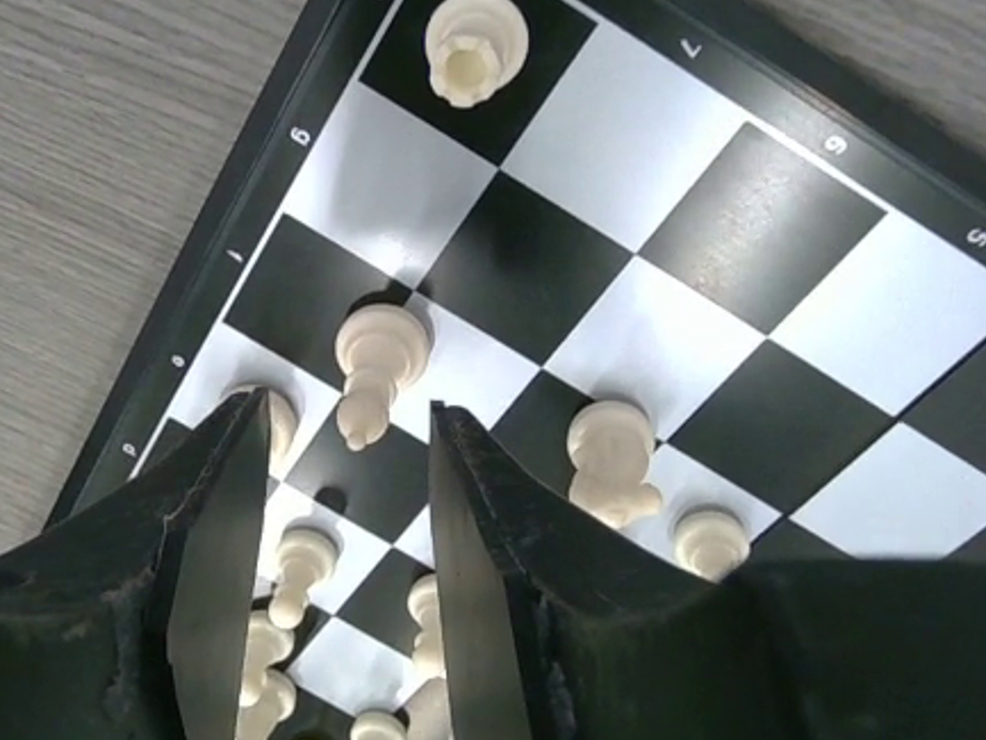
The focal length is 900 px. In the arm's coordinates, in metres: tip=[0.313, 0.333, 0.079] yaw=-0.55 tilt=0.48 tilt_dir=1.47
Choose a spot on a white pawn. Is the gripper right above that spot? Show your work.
White pawn: pixel (385, 347)
Going straight down, the gripper lands at: (387, 323)
Error right in the picture ≈ 0.000 m
Error up in the picture ≈ -0.004 m
Picture right, in the arm's axes = (cos(yaw), sin(yaw)) = (cos(-0.55), sin(-0.55)) = (0.853, -0.523)
Picture up, in the arm's axes = (-sin(yaw), cos(yaw)) = (0.523, 0.853)
Move = error right × picture right + error up × picture up = 0.000 × (0.853, -0.523) + (-0.004) × (0.523, 0.853) = (-0.002, -0.003) m
Goal = tip + move = (0.313, 0.333) + (-0.002, -0.003) = (0.311, 0.330) m
Distance to move = √((-0.002)² + (-0.003)²) = 0.004 m
Lined up (within 0.02 m)? 0.004 < 0.02, so yes
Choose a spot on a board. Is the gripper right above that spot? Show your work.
Board: pixel (688, 224)
Going straight down, the gripper lands at: (387, 323)
Error right in the picture ≈ 0.056 m
Error up in the picture ≈ 0.024 m
Picture right, in the arm's axes = (cos(yaw), sin(yaw)) = (cos(-0.55), sin(-0.55)) = (0.853, -0.523)
Picture up, in the arm's axes = (-sin(yaw), cos(yaw)) = (0.523, 0.853)
Move = error right × picture right + error up × picture up = 0.056 × (0.853, -0.523) + 0.024 × (0.523, 0.853) = (0.060, -0.009) m
Goal = tip + move = (0.313, 0.333) + (0.060, -0.009) = (0.373, 0.324) m
Distance to move = √(0.060² + (-0.009)²) = 0.061 m
Lined up (within 0.02 m)? 0.061 ≥ 0.02, so no
